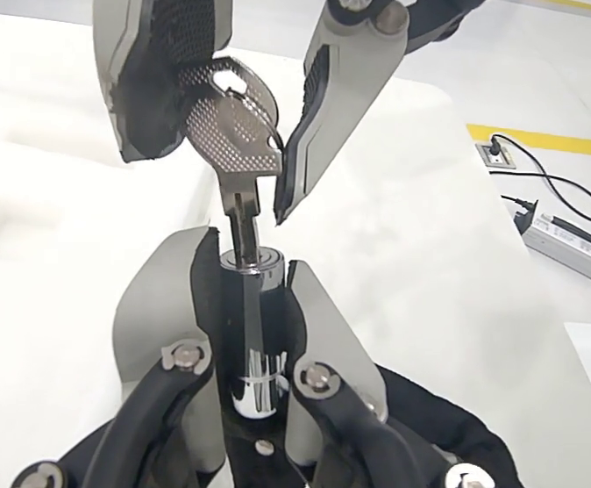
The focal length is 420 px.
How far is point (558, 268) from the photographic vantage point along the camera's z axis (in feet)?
4.054

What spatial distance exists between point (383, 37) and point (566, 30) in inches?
115.50

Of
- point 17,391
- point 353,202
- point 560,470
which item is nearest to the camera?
point 17,391

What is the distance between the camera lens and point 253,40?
1.782 metres

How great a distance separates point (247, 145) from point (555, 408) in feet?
0.925

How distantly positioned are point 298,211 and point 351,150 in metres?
0.106

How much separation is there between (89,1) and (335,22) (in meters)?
2.097

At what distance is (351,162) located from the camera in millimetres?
405

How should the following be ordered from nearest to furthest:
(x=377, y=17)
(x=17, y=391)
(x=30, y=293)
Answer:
(x=377, y=17), (x=17, y=391), (x=30, y=293)

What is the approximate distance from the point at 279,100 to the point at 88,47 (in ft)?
0.686

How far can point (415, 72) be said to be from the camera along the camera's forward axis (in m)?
1.848

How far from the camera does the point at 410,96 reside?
50.3cm

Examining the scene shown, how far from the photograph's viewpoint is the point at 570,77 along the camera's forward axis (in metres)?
2.046

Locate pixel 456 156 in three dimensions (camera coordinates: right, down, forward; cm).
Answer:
(16.2, -8.8, 44.3)

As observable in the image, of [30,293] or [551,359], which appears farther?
[551,359]

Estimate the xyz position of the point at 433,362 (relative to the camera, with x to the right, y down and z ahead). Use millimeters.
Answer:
(92, 79, 283)

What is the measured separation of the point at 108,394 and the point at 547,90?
2240mm

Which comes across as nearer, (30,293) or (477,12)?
(30,293)

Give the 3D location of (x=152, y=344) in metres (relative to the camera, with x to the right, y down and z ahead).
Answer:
(-0.034, 0.024, 0.095)

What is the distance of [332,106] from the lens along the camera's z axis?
121 mm

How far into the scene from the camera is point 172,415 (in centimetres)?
7.9

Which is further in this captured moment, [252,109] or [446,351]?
[446,351]

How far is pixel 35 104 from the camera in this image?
0.313 m
